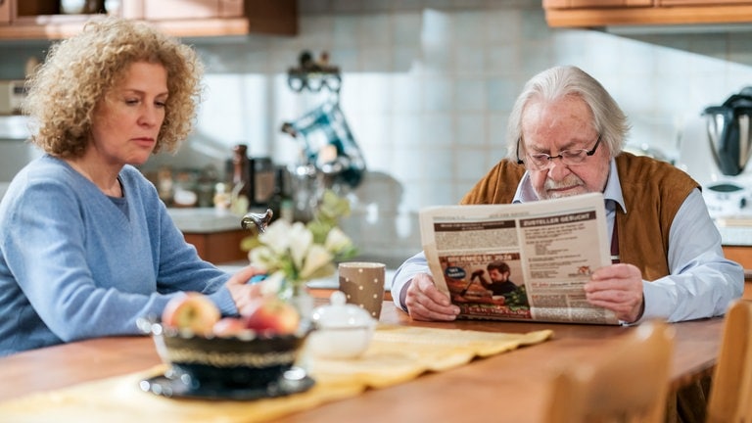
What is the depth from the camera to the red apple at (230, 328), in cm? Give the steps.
Opposite edges: (212, 329), (246, 325)
Actual size across the view ≈ 4.7 cm
Size in pixels = sqrt((246 - 212)^2 + (329 - 325)^2) = 34 px
Focal length ≈ 1640 px
Distance = focal length * actual size / size in pixels = 1640 * 4.7 / 34 = 226.7 cm
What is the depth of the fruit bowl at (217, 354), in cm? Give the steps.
Opposite edges: (143, 329), (313, 329)
Actual size across the view ≈ 23.1 cm
Size in pixels = 313 - 143 = 170 px
Distance = focal length * actual size / size in pixels = 1640 * 23.1 / 170 = 222.8 cm
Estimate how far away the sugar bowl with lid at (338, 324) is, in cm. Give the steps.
Opposite edges: (313, 320), (377, 320)
Actual size across the view ≈ 9.7 cm
Size in pixels = 377 - 313 = 64 px
Distance = focal length * actual size / size in pixels = 1640 * 9.7 / 64 = 248.6 cm
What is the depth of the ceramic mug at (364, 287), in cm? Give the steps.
Opposite edges: (375, 262), (375, 319)
Actual size across the view ≈ 10.0 cm
Size in pixels = 319 - 262 = 57 px
Distance = focal length * actual size / size in pixels = 1640 * 10.0 / 57 = 287.7 cm
